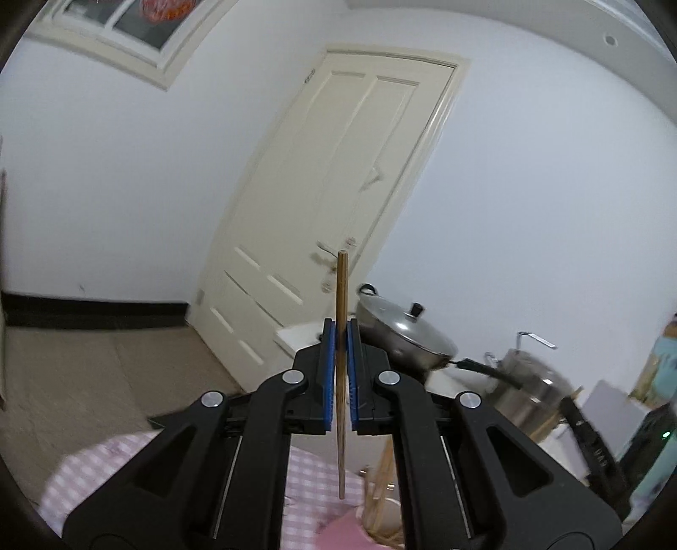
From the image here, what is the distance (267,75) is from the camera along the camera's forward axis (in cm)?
118.4

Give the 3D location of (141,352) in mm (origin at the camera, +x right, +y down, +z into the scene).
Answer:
(-1068, 491, 1043)

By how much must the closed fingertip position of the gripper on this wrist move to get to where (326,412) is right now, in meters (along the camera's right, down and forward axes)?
(-0.004, 0.012, -0.059)

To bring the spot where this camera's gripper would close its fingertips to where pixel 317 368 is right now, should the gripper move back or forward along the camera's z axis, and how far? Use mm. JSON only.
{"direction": "back", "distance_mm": 40}

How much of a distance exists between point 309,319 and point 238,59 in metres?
1.387

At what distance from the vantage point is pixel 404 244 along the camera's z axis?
0.972 metres

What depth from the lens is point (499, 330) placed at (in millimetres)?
776

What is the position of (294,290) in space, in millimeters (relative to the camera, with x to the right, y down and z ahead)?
(-207, 134, 1173)

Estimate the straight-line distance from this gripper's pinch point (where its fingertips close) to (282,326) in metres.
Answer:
1.128

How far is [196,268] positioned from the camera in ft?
4.897

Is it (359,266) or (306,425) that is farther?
(359,266)

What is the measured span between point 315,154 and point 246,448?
1.286m

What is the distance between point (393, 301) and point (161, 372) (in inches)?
46.98

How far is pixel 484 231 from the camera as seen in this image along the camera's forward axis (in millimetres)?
840

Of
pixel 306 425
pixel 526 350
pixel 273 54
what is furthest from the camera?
pixel 273 54

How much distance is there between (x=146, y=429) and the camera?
2.217ft

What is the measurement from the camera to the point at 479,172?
0.858m

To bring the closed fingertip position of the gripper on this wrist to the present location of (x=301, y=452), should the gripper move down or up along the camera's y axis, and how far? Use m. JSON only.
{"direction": "down", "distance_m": 0.291}

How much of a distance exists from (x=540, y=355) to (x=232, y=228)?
160.7 cm

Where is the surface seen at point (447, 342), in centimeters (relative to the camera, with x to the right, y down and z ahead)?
(30.6, 23.4, 68.3)

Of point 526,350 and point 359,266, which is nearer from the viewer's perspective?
point 526,350

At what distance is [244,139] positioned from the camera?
1.322 m

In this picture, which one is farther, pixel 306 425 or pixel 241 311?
pixel 241 311

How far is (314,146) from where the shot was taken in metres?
1.214

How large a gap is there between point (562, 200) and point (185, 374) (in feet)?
6.236

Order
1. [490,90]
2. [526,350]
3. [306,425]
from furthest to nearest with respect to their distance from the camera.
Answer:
[490,90], [526,350], [306,425]

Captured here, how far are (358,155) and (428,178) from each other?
0.337 meters
